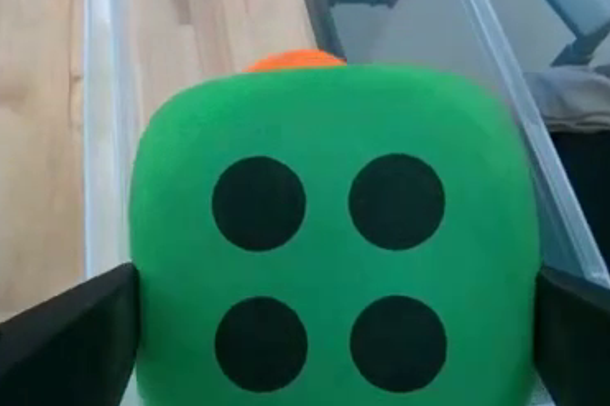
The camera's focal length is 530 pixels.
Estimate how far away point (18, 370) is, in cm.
6.5
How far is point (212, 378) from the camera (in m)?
0.098
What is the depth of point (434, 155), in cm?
9.8
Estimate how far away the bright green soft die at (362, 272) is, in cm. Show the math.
Physical size ≈ 7.4 cm
Opposite edges: (140, 272), (535, 272)
Apparent size = 535 - 140 = 395 px
Depth = focal length × physical size / apparent size = 530 × 7.4 / 395 = 9.9 cm
